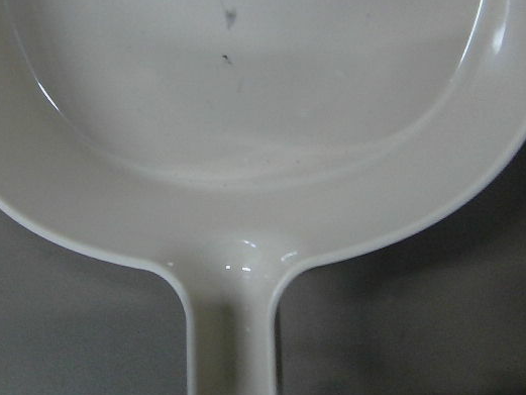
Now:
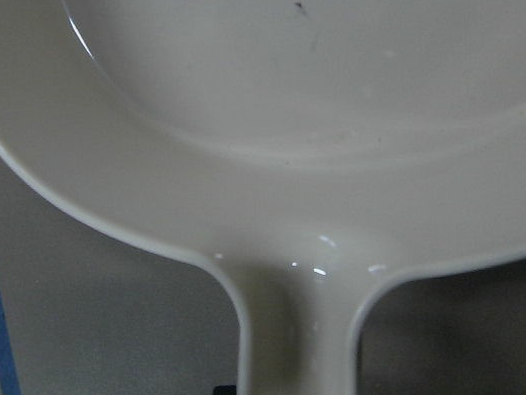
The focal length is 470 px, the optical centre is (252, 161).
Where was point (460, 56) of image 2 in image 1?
[323, 100]
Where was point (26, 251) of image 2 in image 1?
out of view
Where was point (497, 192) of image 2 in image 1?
[344, 207]
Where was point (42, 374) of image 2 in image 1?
out of view
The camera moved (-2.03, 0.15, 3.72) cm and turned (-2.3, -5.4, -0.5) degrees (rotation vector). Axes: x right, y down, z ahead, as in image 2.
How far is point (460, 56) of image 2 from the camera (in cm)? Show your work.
In image 1: (323, 100)
Lens distortion: small
Without the rotation = (323, 100) rotated by (2.3, 5.4, 0.5) degrees = (370, 80)
Disparity in x = 370 - 460 = -90 px
Pixels from centre = 370 - 252 = 118 px
Depth = (focal length * move right - pixels from centre * move ahead) / disparity = (470 * (-2.03) - 118 * 3.72) / (-90) = (-954.1 - 438.96) / (-90) = -1393.06 / (-90) = 15.5 cm
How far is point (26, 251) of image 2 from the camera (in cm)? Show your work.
In image 1: out of view, so can't triangulate
Depth ≈ 19.8 cm
